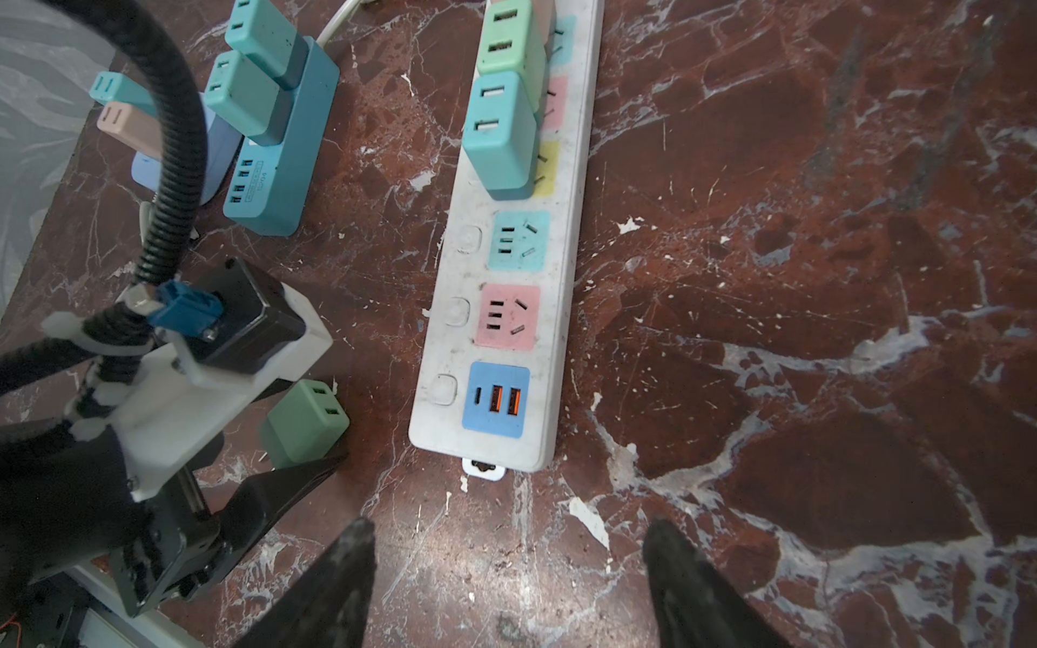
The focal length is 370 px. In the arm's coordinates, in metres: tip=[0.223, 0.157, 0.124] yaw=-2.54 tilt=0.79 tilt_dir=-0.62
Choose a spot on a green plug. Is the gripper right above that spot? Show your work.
Green plug: at (305, 429)
Where the gripper would land: (571, 480)
Offset right in the picture: about -0.162 m
Offset up in the picture: about 0.027 m
Picture right, in the arm's axes = (cos(yaw), sin(yaw)) = (cos(-2.54), sin(-2.54)) = (-0.824, -0.566)
Picture up, in the arm's axes = (-sin(yaw), cos(yaw)) = (0.566, -0.824)
Move = offset right * picture right + offset up * picture up = -0.162 * (-0.824, -0.566) + 0.027 * (0.566, -0.824) = (0.149, 0.069) m
Goal = tip + move = (0.223, 0.157) + (0.149, 0.069) = (0.372, 0.226) m
Distance to move = sqrt(0.149^2 + 0.069^2) = 0.164 m
Lined up (within 0.02 m)? 0.164 >= 0.02, so no
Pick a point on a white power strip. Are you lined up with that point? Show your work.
White power strip: at (567, 224)
Where the gripper would land: (571, 480)
Offset right in the picture: about 0.010 m
Offset up in the picture: about 0.128 m
Picture right, in the arm's axes = (cos(yaw), sin(yaw)) = (cos(-2.54), sin(-2.54)) = (-0.824, -0.566)
Picture up, in the arm's axes = (-sin(yaw), cos(yaw)) = (0.566, -0.824)
Move = offset right * picture right + offset up * picture up = 0.010 * (-0.824, -0.566) + 0.128 * (0.566, -0.824) = (0.064, -0.111) m
Goal = tip + move = (0.223, 0.157) + (0.064, -0.111) = (0.287, 0.046) m
Distance to move = sqrt(0.064^2 + (-0.111)^2) = 0.128 m
Lined up (within 0.02 m)? 0.128 >= 0.02, so no
